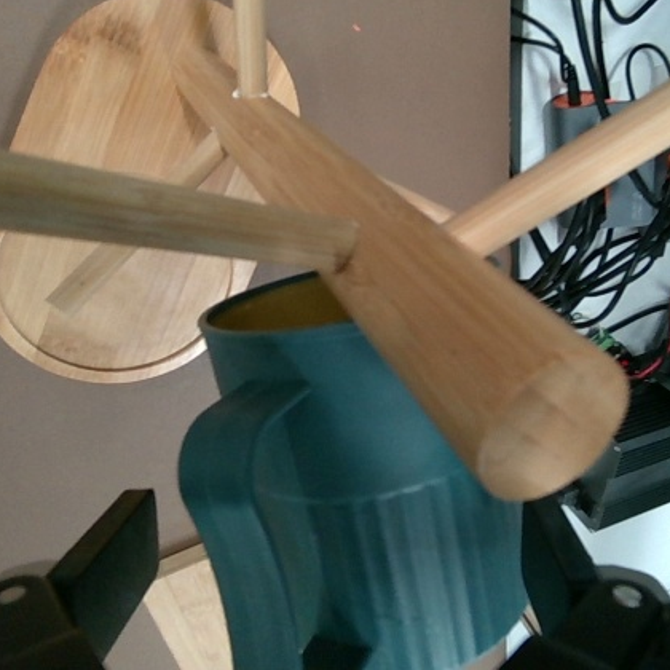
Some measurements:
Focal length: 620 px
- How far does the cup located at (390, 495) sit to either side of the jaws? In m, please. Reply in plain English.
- To line the gripper up with the cup located at (390, 495), it needs to move 0.013 m right.
